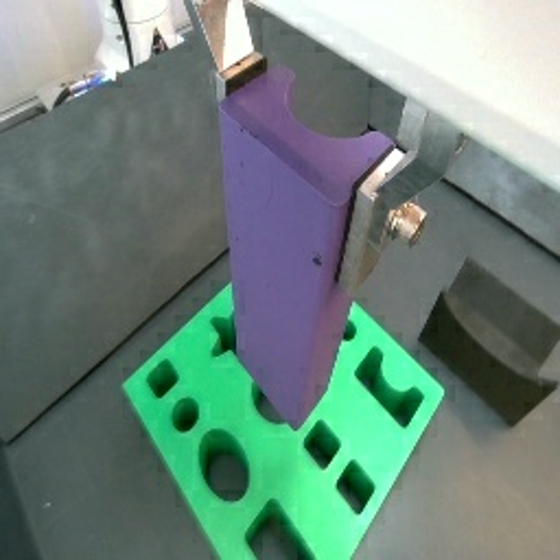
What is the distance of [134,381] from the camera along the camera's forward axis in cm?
34.8

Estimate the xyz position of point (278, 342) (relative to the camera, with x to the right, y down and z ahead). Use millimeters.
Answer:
(3, 25, 191)

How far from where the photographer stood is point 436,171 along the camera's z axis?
9.4 centimetres

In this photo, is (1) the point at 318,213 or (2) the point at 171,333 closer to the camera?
(1) the point at 318,213

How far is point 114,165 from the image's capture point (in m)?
0.41

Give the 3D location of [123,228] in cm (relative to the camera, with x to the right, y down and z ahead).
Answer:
(-18.2, -4.9, 41.5)

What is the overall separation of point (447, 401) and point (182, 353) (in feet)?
0.99

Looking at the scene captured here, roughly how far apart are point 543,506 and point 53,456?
0.51 m

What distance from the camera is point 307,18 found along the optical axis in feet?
0.27

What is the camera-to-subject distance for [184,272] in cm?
46.3

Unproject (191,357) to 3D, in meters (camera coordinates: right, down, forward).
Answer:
(-0.086, 0.059, 0.361)

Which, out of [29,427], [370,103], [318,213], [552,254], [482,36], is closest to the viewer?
[482,36]

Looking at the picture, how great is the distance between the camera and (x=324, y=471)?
308mm

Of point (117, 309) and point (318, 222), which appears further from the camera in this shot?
point (117, 309)

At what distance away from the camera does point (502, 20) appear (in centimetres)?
6.2

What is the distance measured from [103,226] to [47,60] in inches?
19.57

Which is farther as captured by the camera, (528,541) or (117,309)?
(117,309)

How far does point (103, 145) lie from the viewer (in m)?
0.40

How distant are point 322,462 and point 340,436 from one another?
47 mm

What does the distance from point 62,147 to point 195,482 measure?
298mm

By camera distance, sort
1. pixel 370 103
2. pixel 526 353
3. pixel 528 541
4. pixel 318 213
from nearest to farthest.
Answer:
pixel 318 213, pixel 528 541, pixel 526 353, pixel 370 103

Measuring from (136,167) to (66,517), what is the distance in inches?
11.63

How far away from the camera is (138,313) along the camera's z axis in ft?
1.42
